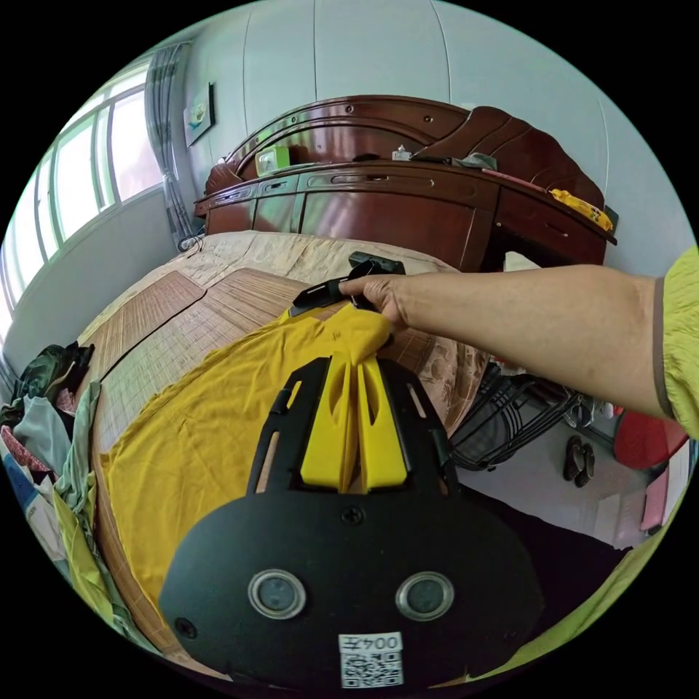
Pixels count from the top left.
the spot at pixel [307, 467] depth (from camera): 6 centimeters.
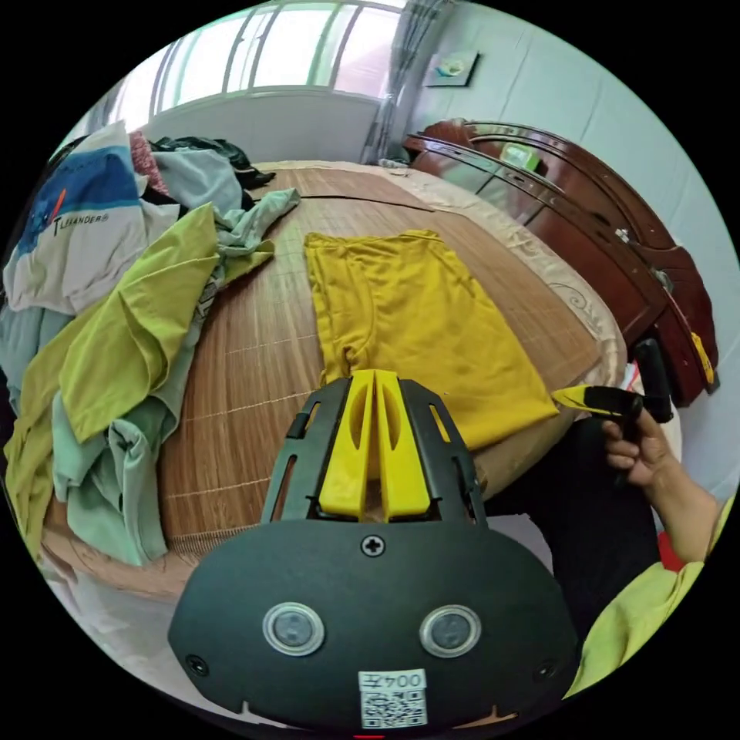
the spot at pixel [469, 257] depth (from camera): 54 centimeters.
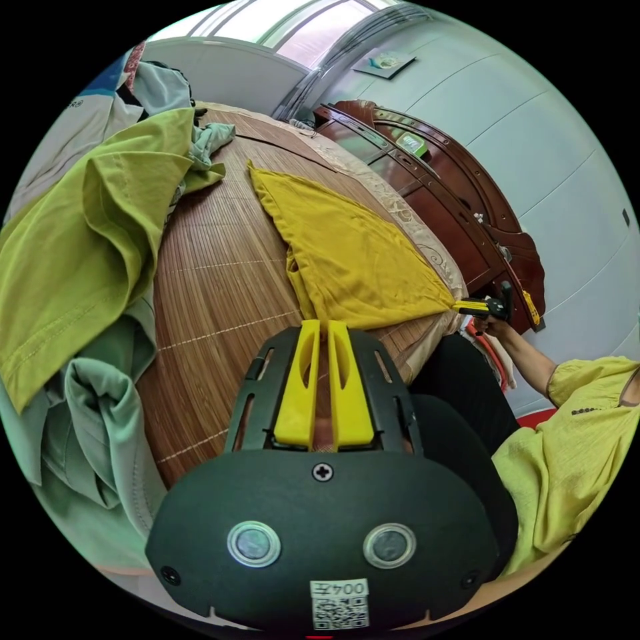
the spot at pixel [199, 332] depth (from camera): 14 centimeters.
